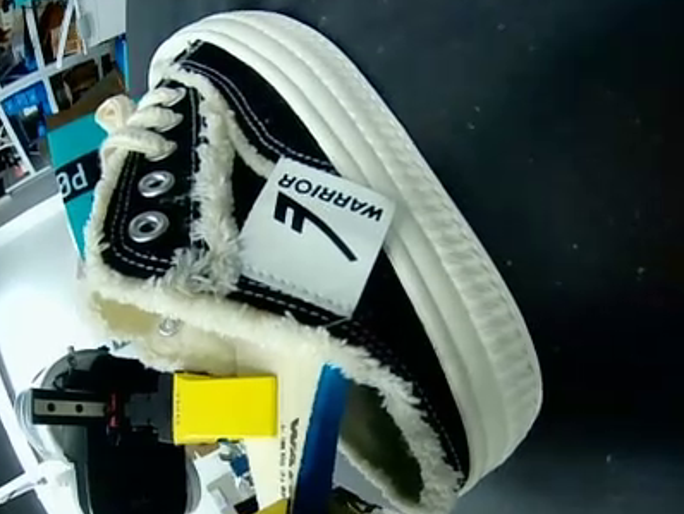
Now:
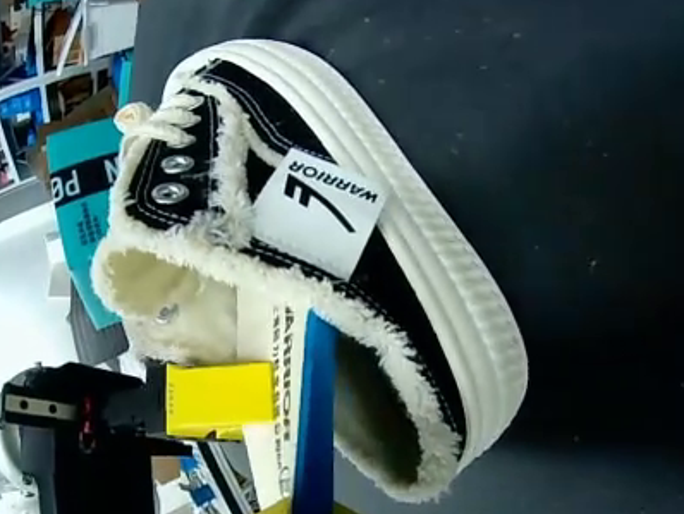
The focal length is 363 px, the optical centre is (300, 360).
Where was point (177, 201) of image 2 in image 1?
[156, 237]
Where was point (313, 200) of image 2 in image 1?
[308, 223]
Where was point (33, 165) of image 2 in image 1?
[46, 156]
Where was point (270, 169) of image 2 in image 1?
[260, 181]
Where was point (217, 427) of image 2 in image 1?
moved
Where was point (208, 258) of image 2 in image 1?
[193, 309]
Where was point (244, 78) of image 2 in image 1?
[228, 63]
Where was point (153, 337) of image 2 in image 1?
moved
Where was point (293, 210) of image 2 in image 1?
[285, 238]
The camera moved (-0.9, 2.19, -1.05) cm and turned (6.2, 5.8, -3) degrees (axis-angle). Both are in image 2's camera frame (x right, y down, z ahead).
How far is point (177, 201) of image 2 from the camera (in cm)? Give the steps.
In image 1: (156, 237)
Lens distortion: too large to triangulate
Depth ≈ 9.7 cm
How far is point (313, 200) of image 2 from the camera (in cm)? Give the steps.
In image 1: (308, 223)
Lens distortion: too large to triangulate
Depth ≈ 10.1 cm
